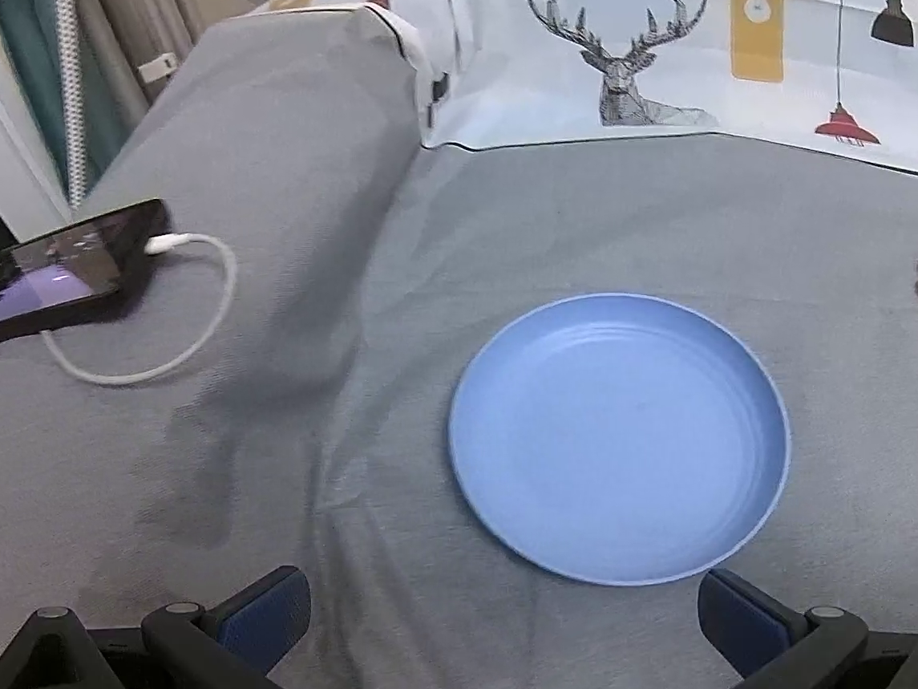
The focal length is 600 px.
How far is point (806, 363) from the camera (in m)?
0.38
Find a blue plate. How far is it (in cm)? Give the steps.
Pixel: (620, 439)
Endpoints: (448, 440), (790, 440)
Apparent size = 790 − 448 = 342 px
Physical size ≈ 20.0 cm
Distance = focal length × physical size / apparent size = 600 × 20.0 / 342 = 35.1 cm
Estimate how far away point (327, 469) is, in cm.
35.5
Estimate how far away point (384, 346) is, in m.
0.41
